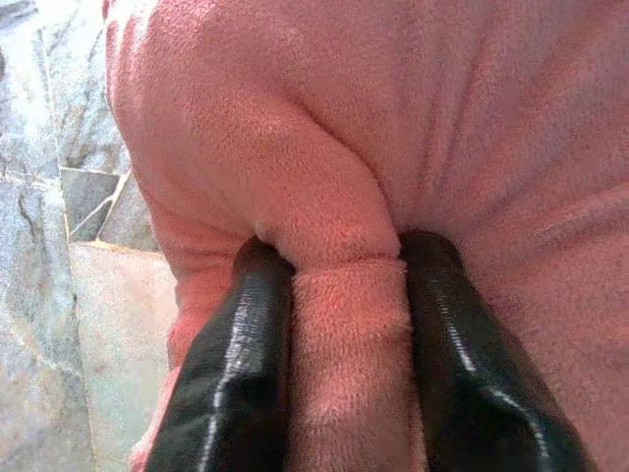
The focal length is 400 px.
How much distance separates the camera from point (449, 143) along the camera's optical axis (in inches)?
3.17

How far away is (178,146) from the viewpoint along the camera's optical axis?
8.6 centimetres

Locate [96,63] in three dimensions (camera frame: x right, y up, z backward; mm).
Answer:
(-353, 280, -625)

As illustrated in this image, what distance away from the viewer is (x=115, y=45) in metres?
0.094

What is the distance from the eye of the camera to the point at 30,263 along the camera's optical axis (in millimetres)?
506

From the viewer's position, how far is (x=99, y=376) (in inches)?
17.28

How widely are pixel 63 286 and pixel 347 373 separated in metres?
0.530

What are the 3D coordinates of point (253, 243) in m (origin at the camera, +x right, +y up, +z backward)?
(-0.014, -0.001, -0.083)

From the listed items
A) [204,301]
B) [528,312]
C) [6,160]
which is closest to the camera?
[528,312]

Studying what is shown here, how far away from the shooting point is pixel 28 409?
441 mm

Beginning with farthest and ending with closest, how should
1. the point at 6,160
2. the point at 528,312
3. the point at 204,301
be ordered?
the point at 6,160
the point at 204,301
the point at 528,312

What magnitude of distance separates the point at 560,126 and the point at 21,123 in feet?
2.453

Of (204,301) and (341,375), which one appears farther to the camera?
(204,301)

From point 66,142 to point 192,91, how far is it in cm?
61.4

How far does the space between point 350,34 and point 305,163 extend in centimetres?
2.4

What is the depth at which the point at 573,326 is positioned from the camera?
7.7cm

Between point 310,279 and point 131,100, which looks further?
point 131,100

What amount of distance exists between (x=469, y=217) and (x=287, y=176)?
4.2 cm

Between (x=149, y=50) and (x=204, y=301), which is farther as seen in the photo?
(x=204, y=301)

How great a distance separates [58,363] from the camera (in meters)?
0.451

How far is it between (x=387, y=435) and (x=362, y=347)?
0.045 ft

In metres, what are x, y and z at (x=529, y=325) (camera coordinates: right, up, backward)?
(0.043, -0.018, -0.081)

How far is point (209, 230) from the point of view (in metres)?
0.112
